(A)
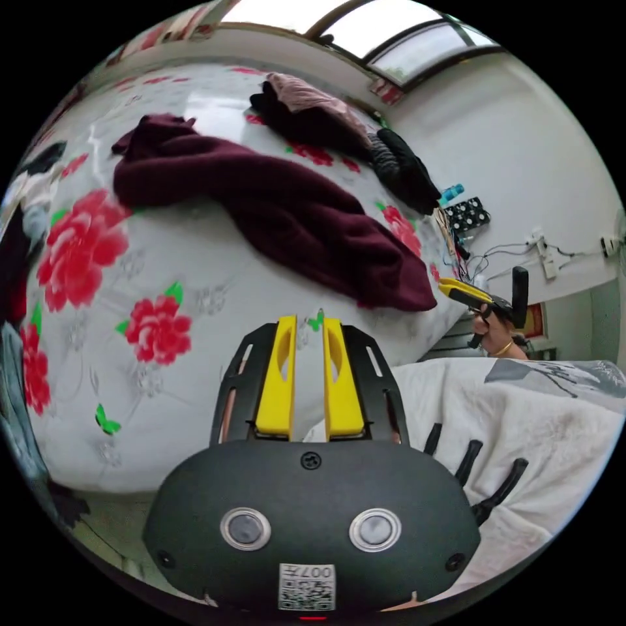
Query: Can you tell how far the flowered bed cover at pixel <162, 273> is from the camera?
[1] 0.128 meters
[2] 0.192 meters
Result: 2
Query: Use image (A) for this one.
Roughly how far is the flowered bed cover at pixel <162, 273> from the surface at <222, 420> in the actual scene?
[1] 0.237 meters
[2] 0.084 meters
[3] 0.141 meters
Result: 1
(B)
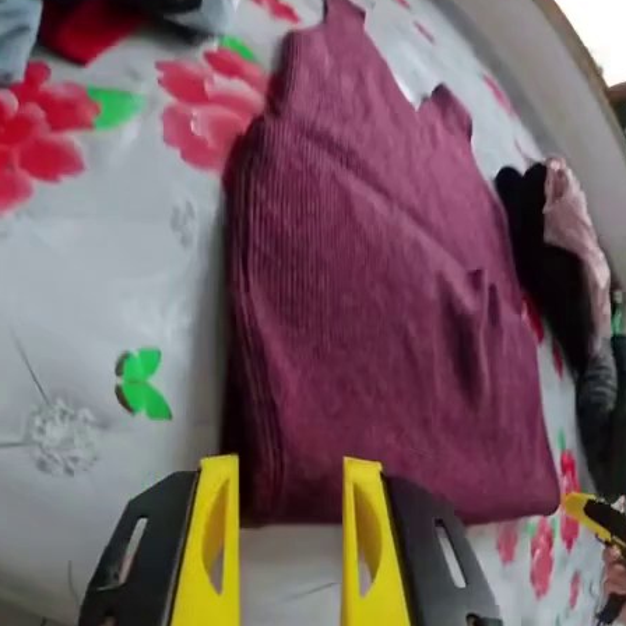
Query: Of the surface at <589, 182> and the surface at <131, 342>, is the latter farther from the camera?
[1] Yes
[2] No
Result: 2
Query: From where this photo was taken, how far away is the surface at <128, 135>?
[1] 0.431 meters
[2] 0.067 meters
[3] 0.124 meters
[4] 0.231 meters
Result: 4
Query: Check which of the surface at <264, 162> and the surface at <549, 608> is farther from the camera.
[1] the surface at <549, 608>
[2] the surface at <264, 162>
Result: 1
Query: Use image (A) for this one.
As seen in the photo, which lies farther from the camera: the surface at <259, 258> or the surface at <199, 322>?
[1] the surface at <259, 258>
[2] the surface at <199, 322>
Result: 1
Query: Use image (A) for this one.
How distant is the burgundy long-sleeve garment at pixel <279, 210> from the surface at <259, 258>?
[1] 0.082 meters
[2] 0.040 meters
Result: 1
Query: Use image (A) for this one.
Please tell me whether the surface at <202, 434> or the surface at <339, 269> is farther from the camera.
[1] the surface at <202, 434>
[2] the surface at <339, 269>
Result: 2
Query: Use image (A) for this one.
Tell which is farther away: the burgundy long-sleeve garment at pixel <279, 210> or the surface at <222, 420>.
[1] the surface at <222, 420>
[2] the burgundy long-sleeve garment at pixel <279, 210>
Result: 2
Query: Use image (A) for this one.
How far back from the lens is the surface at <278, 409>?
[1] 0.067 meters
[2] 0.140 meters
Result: 1
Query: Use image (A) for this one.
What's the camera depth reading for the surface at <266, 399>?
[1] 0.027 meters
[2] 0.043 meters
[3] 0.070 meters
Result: 3
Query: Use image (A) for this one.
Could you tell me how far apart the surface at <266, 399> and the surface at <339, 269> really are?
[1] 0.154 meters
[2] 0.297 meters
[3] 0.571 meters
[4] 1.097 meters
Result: 2
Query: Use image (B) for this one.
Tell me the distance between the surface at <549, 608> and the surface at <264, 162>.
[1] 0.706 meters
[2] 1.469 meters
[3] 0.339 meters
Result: 1
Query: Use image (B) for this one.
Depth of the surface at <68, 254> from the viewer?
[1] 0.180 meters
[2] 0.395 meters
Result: 1
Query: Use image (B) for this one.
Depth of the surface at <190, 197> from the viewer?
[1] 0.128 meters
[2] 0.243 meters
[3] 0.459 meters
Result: 2
